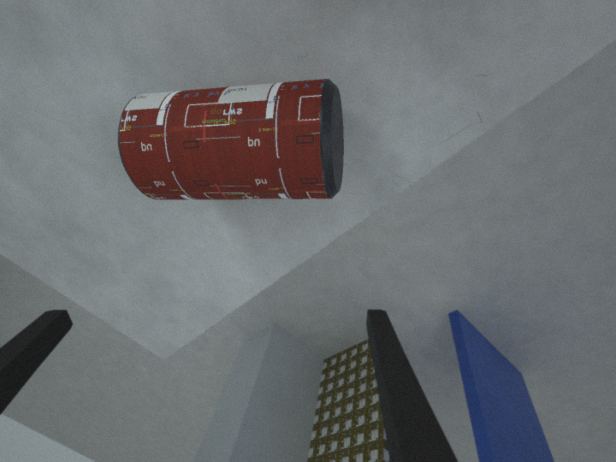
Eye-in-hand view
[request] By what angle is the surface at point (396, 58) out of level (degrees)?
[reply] 0 degrees
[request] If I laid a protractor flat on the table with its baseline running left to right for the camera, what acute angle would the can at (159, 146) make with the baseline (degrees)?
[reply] 6 degrees
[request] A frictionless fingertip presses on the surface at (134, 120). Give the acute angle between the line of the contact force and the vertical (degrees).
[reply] 47 degrees
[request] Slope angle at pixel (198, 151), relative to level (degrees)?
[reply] 14 degrees
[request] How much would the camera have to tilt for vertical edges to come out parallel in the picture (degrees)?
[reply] 54 degrees
